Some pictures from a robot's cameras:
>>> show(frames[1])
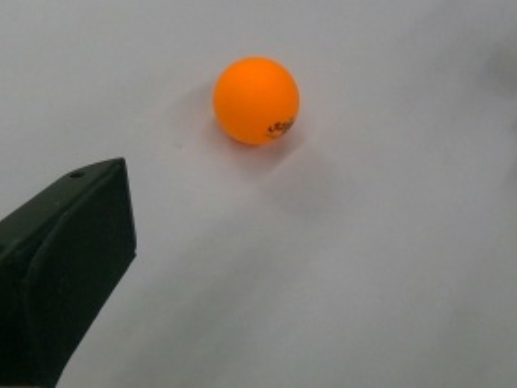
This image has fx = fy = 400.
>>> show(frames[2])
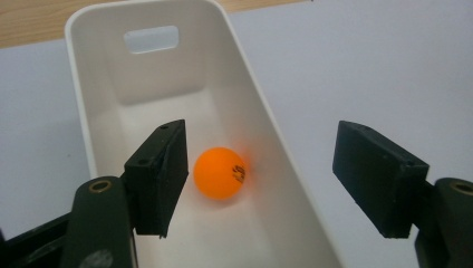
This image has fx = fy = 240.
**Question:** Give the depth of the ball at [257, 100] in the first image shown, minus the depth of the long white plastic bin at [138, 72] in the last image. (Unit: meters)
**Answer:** -0.034 m

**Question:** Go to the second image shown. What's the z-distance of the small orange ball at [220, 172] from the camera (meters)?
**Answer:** About 0.190 m

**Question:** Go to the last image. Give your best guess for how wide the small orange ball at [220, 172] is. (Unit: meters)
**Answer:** About 0.043 m

